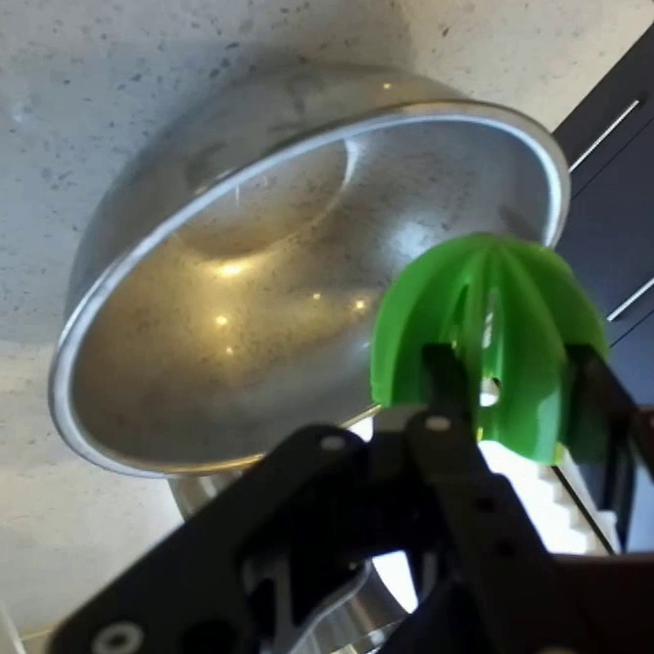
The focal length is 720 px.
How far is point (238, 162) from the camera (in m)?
0.19
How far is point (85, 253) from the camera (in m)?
0.22
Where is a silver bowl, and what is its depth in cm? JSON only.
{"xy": [340, 165], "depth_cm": 29.7}
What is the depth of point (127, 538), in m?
0.55
